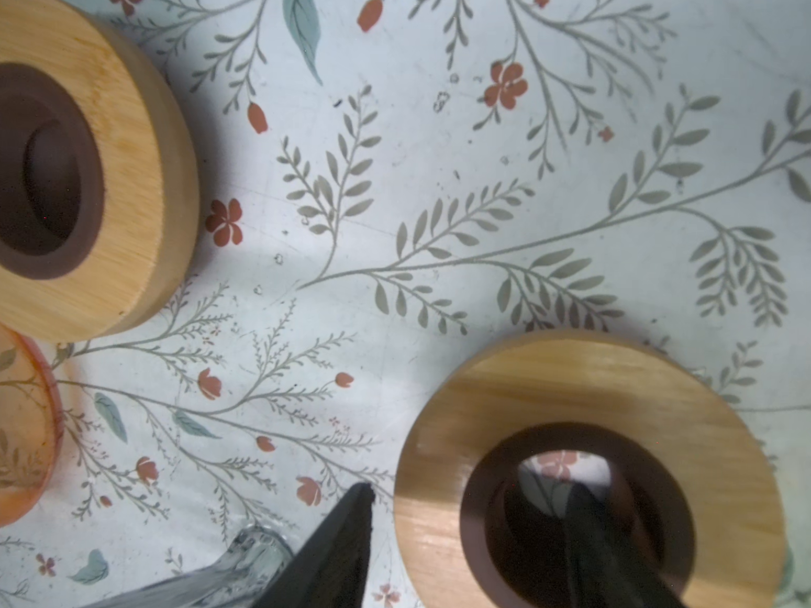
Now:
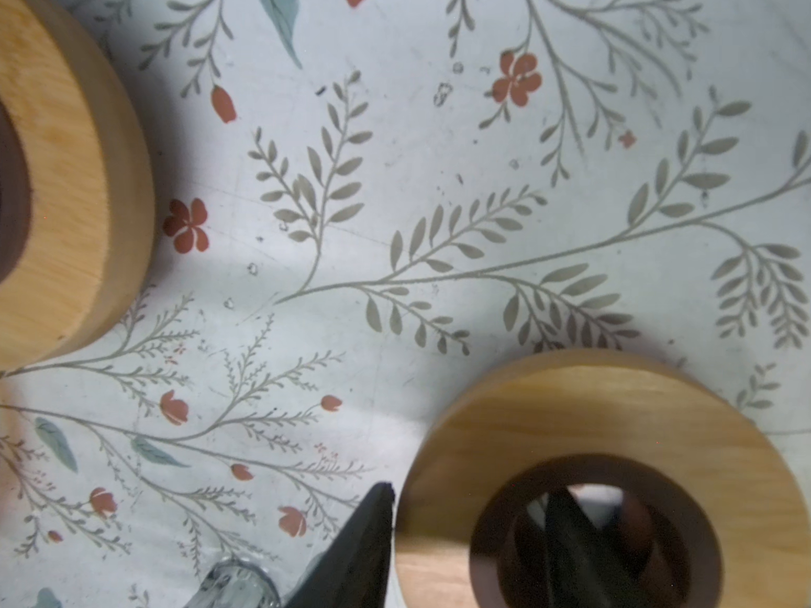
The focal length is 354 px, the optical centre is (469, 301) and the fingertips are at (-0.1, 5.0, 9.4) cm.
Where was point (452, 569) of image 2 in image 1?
[444, 523]
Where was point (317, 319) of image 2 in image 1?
[333, 303]
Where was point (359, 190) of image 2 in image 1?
[370, 187]
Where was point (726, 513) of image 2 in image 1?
[701, 489]
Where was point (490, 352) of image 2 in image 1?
[485, 331]
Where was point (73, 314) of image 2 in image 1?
[132, 293]
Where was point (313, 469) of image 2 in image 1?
[327, 441]
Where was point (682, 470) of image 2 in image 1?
[659, 444]
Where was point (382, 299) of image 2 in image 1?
[389, 284]
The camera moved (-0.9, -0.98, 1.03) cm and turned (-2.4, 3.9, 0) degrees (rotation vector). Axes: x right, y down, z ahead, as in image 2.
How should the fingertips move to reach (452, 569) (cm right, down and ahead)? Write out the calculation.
In image 1: (444, 523)
Lens distortion: small
Corrected for the turn = (444, 523) rotated by (2.4, -3.9, 0) degrees = (421, 504)
Shift in y = 504 - 569 = -65 px
Pixels from centre = 504 - 301 = 203 px
Depth = (focal length · move down - pixels from centre · move ahead) / shift = (354 · (-0.98) - 203 · 1.03) / (-65) = (-346.92 - 209.09) / (-65) = -556.01 / (-65) = 8.6 cm
Right of the camera ≈ -0.4 cm
Down from the camera ≈ 6.1 cm
Offset = (right, down, depth) - fingertips = (-0.4, 6.1, 8.6) - (-0.1, 5.0, 9.4) = (-0.3, 1.1, -0.8) cm
Is that point where the fingertips would close? yes
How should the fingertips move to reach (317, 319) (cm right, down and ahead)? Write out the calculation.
In image 1: (333, 303)
Lens distortion: small
Corrected for the turn = (333, 303) rotated by (2.4, -3.9, 0) degrees = (304, 288)
Shift in y = 288 - 319 = -31 px
Pixels from centre = 288 - 301 = -13 px
Depth = (focal length · move down - pixels from centre · move ahead) / shift = (354 · (-0.98) - (-13) · 1.03) / (-31) = (-346.92 - (-13.39)) / (-31) = -333.53 / (-31) = 10.8 cm
Right of the camera = (x - centre x) · depth / focal length = (317 - 469) · 10.8 / 354 = -4.6 cm
Down from the camera = (y - centre y) · depth / focal length = (319 - 301) · 10.8 / 354 = 0.5 cm
Offset = (right, down, depth) - fingertips = (-4.6, 0.5, 10.8) - (-0.1, 5.0, 9.4) = (-4.5, -4.5, 1.4) cm
Is that point where the fingertips would close? no
